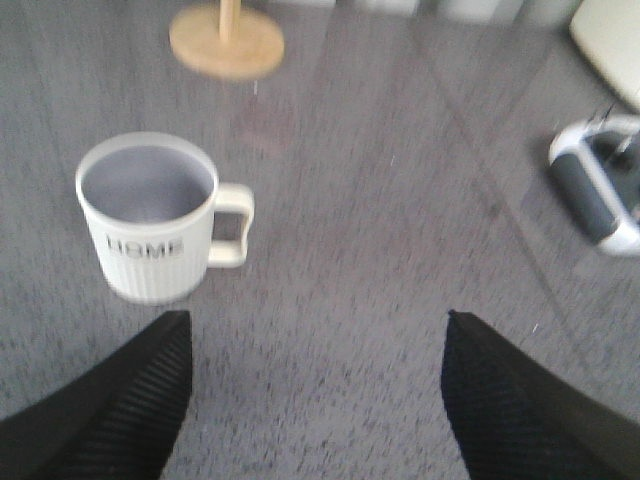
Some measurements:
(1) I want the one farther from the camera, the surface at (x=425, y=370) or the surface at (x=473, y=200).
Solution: the surface at (x=473, y=200)
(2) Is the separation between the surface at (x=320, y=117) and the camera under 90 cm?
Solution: yes
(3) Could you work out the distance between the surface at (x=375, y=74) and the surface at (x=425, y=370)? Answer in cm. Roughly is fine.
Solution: 38 cm
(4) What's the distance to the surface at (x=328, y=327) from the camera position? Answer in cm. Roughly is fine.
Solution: 38 cm
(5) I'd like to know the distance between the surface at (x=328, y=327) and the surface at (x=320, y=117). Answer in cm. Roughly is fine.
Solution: 25 cm
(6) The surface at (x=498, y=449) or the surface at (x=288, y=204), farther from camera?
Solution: the surface at (x=288, y=204)
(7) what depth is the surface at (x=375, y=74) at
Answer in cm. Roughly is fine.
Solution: 61 cm
